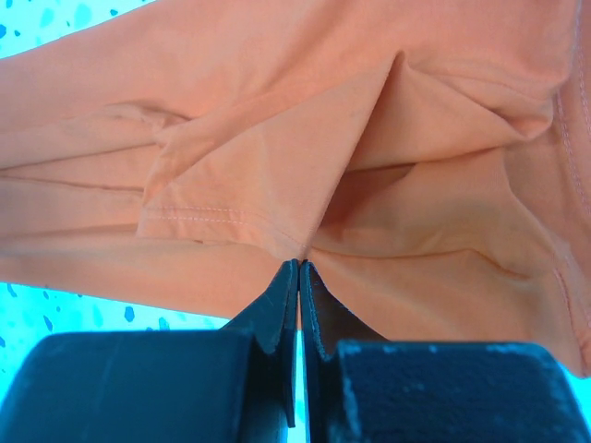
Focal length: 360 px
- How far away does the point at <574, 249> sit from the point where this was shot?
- 0.163 metres.
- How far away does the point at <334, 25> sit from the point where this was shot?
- 0.190 metres.
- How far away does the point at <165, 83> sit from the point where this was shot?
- 0.245 metres.
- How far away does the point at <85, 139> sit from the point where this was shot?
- 0.287 metres.
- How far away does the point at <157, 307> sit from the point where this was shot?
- 0.289 metres.
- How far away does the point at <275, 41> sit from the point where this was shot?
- 0.204 metres.
